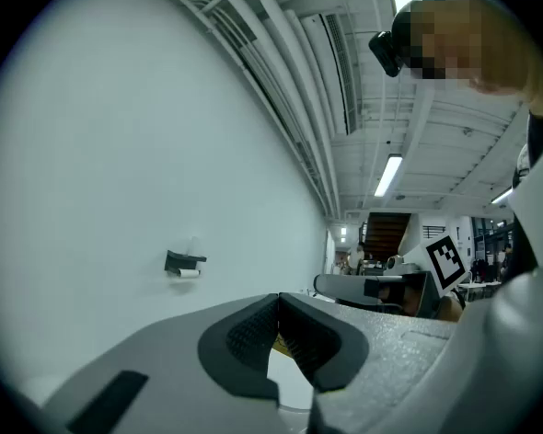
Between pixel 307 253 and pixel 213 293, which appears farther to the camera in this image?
pixel 307 253

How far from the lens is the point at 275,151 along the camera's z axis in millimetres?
1561

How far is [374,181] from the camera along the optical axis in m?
2.65

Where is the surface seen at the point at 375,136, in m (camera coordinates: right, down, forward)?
(1.584, -1.274, 1.669)

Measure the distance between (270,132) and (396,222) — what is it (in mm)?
4584

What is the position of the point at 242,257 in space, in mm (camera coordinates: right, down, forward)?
(-235, 328, 1081)

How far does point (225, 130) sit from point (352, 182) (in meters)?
3.04

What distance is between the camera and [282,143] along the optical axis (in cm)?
170.3

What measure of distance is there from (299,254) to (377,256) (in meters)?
3.67

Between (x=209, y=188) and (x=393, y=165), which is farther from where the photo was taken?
(x=393, y=165)

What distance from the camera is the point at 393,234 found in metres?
3.59

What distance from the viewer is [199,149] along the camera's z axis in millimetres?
738

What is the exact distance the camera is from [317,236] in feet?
11.85

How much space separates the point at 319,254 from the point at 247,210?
341.7 centimetres

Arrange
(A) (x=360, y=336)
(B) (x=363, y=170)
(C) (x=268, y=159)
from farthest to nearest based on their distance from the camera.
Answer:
(B) (x=363, y=170)
(C) (x=268, y=159)
(A) (x=360, y=336)

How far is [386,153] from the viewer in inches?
73.34

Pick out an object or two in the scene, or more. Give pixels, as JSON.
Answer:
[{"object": "holder", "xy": [183, 260]}]

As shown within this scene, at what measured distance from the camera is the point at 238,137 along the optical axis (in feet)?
3.35
